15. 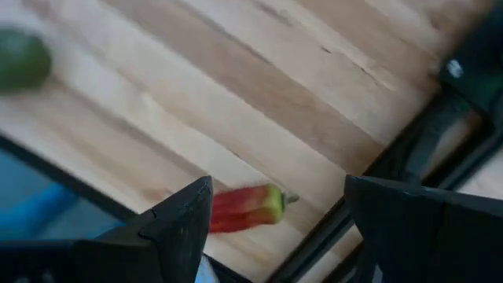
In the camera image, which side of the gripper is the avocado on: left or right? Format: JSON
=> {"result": "left"}
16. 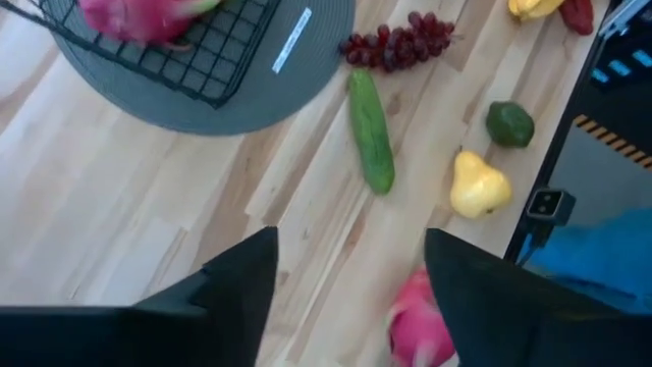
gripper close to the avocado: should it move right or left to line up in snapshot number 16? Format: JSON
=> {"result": "right"}
